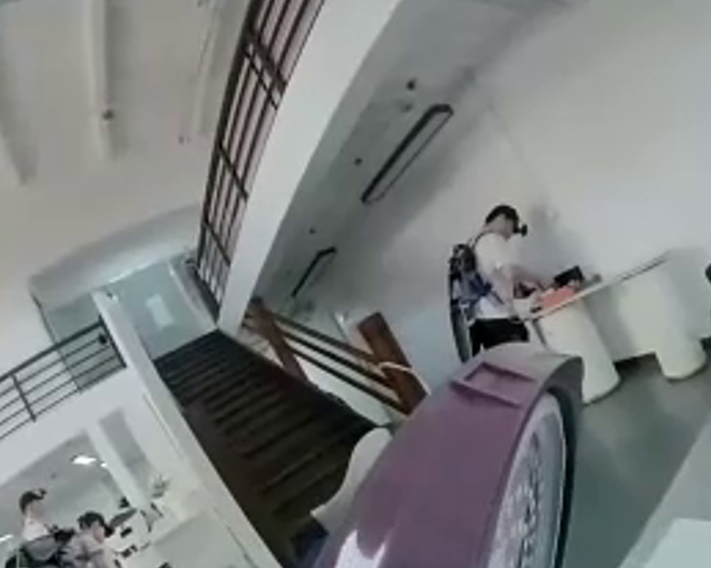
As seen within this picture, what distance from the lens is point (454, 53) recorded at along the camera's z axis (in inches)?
112.12

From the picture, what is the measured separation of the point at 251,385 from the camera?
4.42 m

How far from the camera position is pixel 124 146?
17.742 feet

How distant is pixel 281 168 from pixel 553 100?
1.93 metres

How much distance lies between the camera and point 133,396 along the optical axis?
4.48 metres

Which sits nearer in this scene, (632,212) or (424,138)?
(632,212)

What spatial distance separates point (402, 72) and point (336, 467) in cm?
293.1

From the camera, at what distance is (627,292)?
2.31m

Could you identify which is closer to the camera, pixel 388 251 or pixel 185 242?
pixel 388 251

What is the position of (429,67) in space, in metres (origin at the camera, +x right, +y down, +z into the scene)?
(0.450, -1.516, 2.879)

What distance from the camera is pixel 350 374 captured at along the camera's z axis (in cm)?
369.8

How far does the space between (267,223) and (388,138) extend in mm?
1204

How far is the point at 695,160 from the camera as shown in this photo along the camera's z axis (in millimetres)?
1987

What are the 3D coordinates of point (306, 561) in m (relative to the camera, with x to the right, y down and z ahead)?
(-0.186, 0.818, 1.076)

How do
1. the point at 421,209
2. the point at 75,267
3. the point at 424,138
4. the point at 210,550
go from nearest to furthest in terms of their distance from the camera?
the point at 210,550
the point at 424,138
the point at 421,209
the point at 75,267

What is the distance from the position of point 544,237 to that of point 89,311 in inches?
212.77

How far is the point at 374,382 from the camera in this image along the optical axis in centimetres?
321.5

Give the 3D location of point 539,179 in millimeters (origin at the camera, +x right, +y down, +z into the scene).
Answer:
(1286, -817, 2926)

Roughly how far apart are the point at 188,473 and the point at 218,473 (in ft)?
0.80

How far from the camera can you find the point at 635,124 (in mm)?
2252

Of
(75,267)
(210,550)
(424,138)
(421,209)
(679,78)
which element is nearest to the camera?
(679,78)

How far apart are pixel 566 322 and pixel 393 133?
79.45 inches
